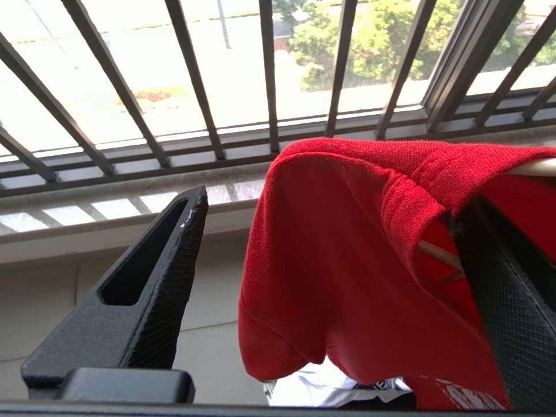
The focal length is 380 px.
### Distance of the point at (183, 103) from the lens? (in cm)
79.9 centimetres or so.

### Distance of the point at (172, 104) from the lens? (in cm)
79.8 centimetres or so.

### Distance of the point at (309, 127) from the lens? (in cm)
91.4 centimetres or so.

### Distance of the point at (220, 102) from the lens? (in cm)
80.9 centimetres or so.

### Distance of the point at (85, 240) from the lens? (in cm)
103.1 centimetres or so.

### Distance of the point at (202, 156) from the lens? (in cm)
92.4 centimetres or so.

